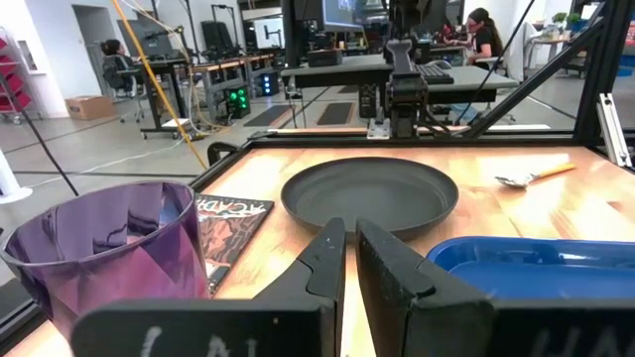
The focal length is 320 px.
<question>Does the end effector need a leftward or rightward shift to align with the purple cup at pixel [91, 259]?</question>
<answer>Horizontally, the purple cup at pixel [91, 259] is offset from the gripper to the left.</answer>
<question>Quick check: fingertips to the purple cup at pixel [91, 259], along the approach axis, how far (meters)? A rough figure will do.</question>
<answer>Moving straight along its axis, the tool tip reaches the level of the purple cup at pixel [91, 259] after 0.03 meters.</answer>
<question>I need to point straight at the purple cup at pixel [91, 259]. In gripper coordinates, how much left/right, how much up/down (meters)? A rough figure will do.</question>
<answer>The alignment correction needed for the purple cup at pixel [91, 259] in the gripper's own frame is 0.12 meters to the left and 0.03 meters down.</answer>
